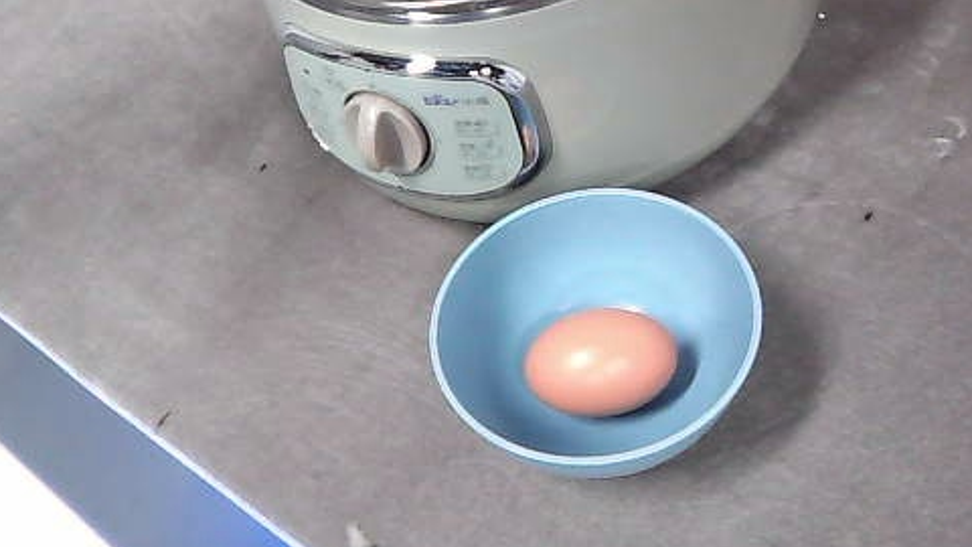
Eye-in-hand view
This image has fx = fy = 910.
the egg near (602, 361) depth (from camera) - 35 centimetres
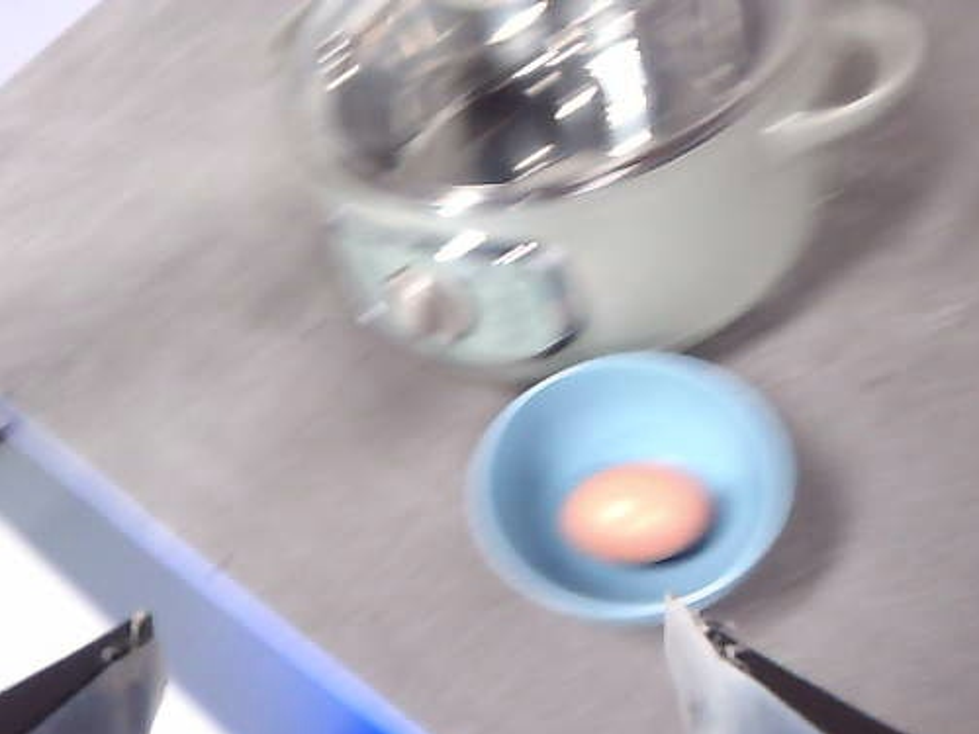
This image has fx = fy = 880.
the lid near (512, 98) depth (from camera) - 48 centimetres
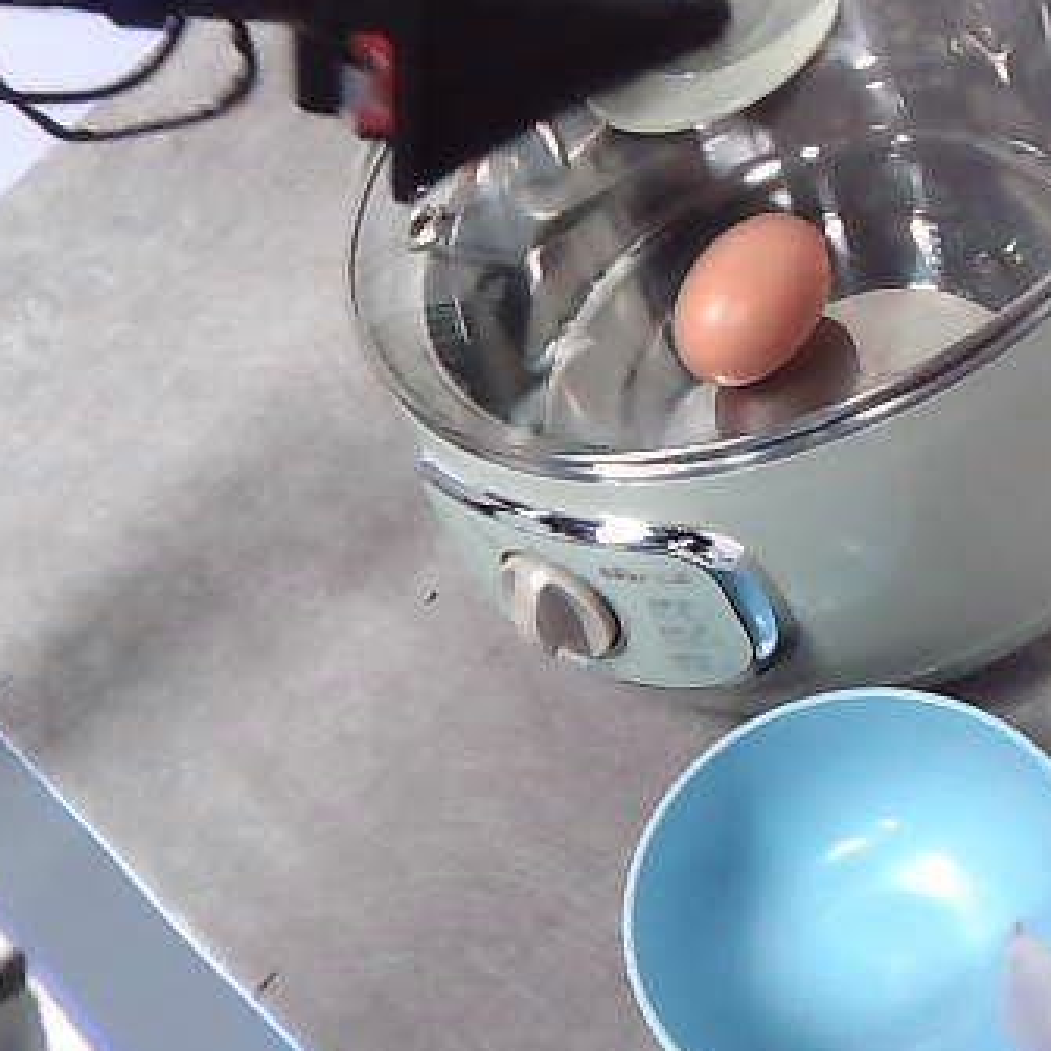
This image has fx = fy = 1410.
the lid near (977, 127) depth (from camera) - 43 centimetres
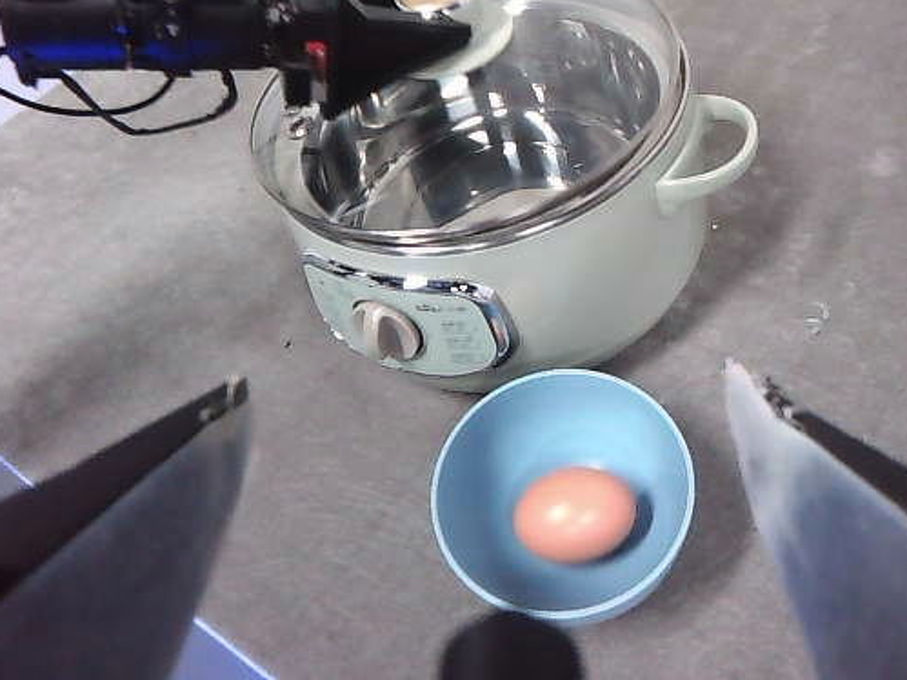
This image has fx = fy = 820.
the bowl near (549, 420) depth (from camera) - 42 centimetres
